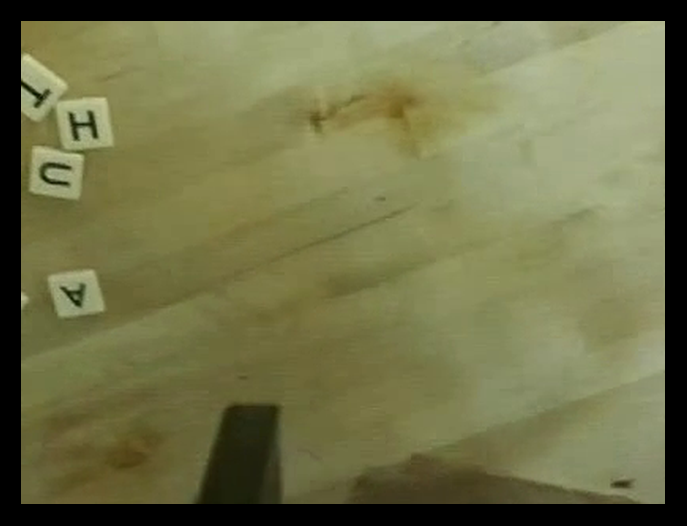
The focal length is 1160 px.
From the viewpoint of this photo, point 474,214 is 18 in away.
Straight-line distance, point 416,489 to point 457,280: 4 in.
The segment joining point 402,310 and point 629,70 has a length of 5 in.
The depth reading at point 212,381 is 20 in.
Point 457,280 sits 19 in from the camera.
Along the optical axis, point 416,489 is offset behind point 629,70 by 4 in.
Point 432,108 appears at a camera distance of 17 in.
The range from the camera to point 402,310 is 19 in.
